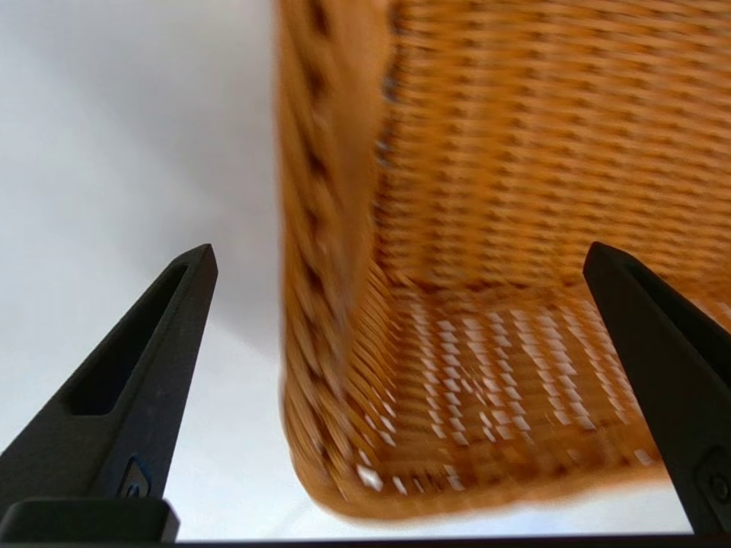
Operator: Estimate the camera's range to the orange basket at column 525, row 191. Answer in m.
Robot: 0.202
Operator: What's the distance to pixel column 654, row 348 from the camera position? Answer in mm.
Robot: 94
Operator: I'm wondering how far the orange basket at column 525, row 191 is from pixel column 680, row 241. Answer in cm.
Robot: 9.0
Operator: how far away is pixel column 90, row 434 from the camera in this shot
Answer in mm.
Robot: 71
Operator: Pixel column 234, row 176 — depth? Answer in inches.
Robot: 7.1
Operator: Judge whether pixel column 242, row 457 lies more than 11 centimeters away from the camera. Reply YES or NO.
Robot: YES
